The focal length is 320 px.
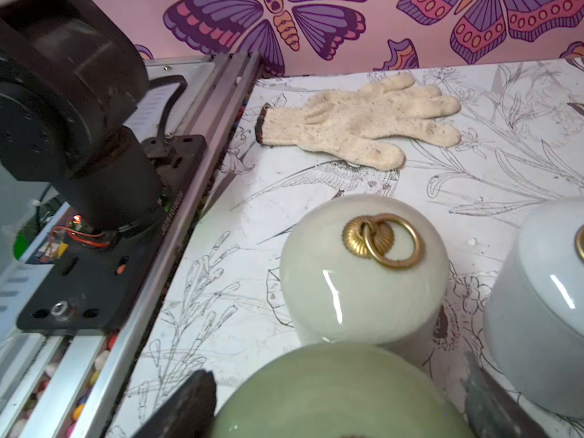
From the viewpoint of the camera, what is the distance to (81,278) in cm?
25.6

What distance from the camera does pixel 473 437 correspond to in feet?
0.25

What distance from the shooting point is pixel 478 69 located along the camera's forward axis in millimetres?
373

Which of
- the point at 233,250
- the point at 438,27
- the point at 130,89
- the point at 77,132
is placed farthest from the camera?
the point at 438,27

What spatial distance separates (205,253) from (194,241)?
0.02 metres

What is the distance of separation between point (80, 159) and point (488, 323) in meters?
0.26

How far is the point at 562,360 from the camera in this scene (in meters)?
0.12

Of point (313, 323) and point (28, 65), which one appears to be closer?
point (313, 323)

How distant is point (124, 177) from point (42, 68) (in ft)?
0.27

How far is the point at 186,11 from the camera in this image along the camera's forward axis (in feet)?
1.58

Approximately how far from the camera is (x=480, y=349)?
0.18m

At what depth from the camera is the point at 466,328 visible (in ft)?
0.61

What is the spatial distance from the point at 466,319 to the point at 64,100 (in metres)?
0.26

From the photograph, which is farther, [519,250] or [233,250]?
[233,250]

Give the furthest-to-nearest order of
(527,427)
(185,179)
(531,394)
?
1. (185,179)
2. (531,394)
3. (527,427)

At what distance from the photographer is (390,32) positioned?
1.471 feet

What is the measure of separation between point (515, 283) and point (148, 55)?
593 mm

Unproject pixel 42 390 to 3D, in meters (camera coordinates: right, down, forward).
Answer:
(-0.149, 0.097, 0.224)

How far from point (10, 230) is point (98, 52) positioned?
19.7cm

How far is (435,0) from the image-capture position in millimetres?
409

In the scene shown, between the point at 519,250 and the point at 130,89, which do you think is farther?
the point at 130,89

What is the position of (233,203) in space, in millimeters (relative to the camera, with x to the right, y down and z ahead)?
(-49, -13, 297)

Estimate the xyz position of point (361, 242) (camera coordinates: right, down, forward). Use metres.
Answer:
(0.029, 0.009, 0.129)
